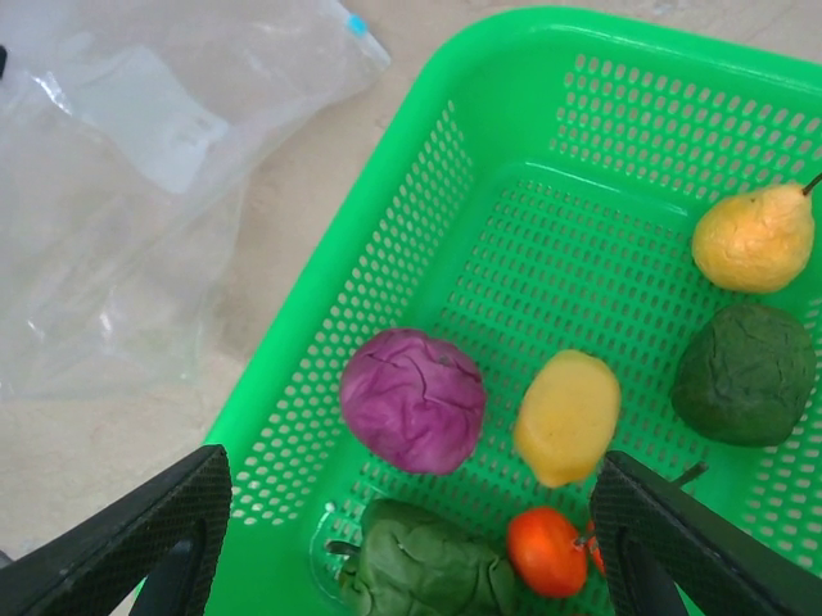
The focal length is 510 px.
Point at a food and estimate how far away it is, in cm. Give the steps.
Location: (412, 394)
Endpoints: (347, 367), (479, 433)
Size in the image = √((479 - 347)² + (433 - 367)²) = 148 px
Physical size ≈ 7.4 cm
Depth = focal length · physical size / size in the image = 510 · 7.4 / 148 = 25.5 cm
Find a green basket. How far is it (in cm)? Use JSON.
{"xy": [541, 179], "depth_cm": 33.9}
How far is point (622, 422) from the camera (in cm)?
28.4
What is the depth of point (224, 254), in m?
0.36
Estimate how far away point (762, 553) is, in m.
0.06
